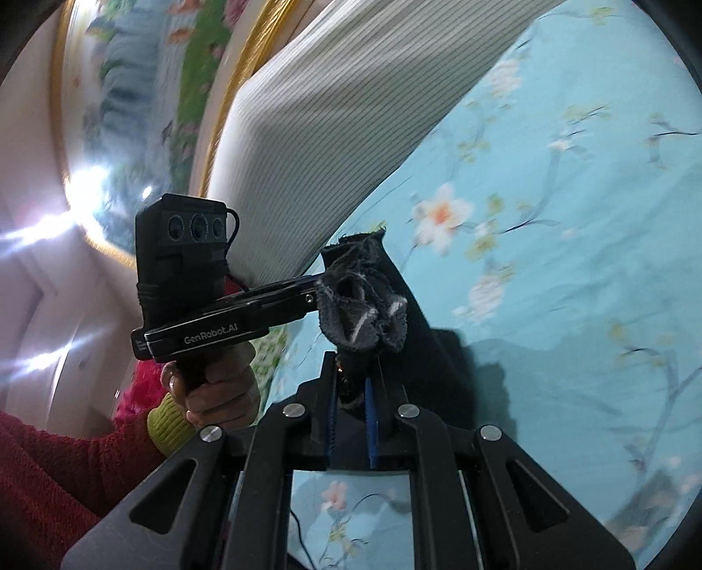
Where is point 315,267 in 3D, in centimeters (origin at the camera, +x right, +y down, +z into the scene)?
(-9.0, -6.1, 75.0)

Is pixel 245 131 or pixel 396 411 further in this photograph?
pixel 245 131

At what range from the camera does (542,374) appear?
0.172 meters

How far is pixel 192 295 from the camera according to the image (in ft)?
0.519

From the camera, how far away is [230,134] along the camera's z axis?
531mm

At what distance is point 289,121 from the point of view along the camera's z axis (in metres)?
0.473

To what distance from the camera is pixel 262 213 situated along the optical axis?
0.678 m

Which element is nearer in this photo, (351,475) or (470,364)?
(470,364)

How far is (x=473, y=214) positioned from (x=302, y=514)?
559mm

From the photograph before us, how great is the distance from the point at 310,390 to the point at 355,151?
531 millimetres

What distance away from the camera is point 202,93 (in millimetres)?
637

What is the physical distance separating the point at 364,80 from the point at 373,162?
0.181m

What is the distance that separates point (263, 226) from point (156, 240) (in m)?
0.613

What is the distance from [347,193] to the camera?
0.599m

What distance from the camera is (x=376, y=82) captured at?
15.35 inches

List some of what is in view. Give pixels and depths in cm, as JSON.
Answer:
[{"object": "blue floral sheet", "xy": [570, 285], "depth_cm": 17.4}]

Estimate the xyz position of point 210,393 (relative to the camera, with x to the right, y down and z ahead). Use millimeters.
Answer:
(-101, 77, 170)
